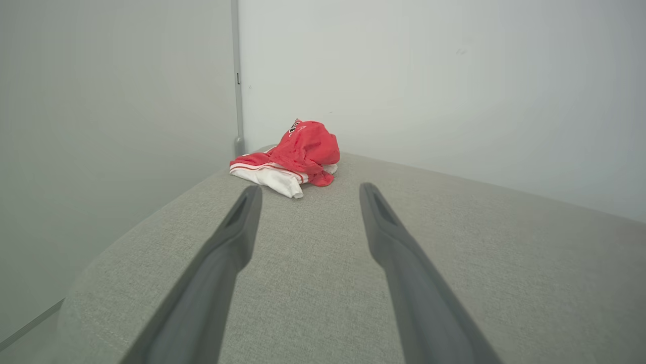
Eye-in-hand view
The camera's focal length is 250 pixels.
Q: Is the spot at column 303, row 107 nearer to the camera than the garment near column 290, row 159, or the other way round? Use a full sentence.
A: Between the spot at column 303, row 107 and the garment near column 290, row 159, the nearer to the camera turns out to be the garment near column 290, row 159.
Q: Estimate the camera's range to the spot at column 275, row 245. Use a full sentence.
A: The z-distance from the camera to the spot at column 275, row 245 is 29.6 centimeters.
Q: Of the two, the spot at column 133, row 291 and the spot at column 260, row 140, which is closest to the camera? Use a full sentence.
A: In the comparison between the spot at column 133, row 291 and the spot at column 260, row 140, the closer to the camera is the spot at column 133, row 291.
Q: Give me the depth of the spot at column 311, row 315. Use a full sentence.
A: The camera sees the spot at column 311, row 315 at a depth of 22.9 centimeters.
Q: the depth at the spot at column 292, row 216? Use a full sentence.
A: The distance between the camera and the spot at column 292, row 216 comes out to 34.3 centimeters.
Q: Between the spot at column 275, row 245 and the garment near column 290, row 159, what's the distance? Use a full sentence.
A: Going straight from the spot at column 275, row 245 to the garment near column 290, row 159 covers 14.5 centimeters.
